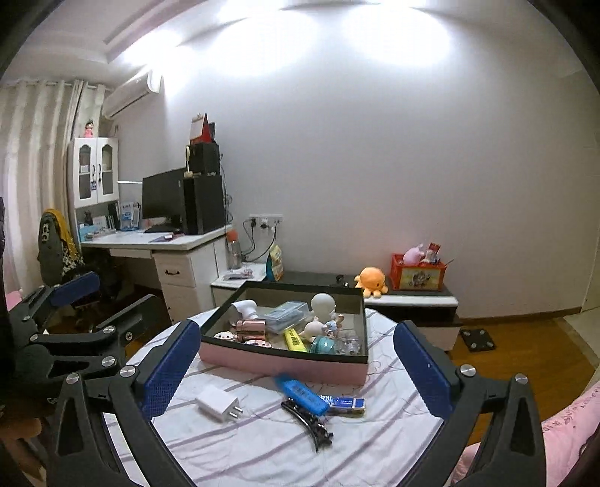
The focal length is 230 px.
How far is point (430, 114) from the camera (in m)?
1.09
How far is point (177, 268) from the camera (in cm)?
119.2
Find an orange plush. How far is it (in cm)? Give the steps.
Location: (371, 281)
Opposite edges: (361, 270), (382, 295)
Span in pixels = sqrt((382 - 361)^2 + (295 - 270)^2) = 33 px
Actual span ≈ 18.2 cm
Depth = focal length * actual span / span in pixels = 230 * 18.2 / 33 = 126.8 cm
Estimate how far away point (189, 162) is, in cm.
125.6
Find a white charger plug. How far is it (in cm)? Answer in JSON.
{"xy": [219, 404], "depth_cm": 24.9}
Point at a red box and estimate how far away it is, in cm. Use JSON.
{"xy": [418, 273], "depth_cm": 121.0}
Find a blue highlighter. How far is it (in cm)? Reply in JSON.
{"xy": [300, 393], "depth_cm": 26.9}
